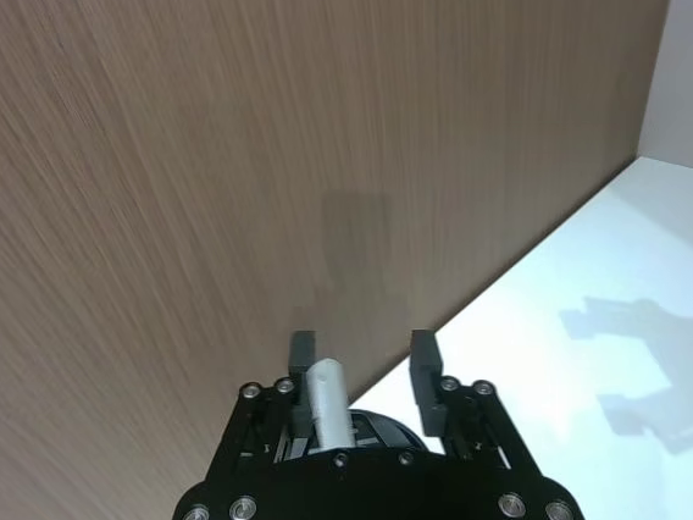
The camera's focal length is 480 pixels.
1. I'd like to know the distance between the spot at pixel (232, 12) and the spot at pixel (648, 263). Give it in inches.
18.0
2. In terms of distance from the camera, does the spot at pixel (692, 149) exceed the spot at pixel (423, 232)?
yes
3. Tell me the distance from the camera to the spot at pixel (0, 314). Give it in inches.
7.8
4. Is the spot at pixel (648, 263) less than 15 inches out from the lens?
no
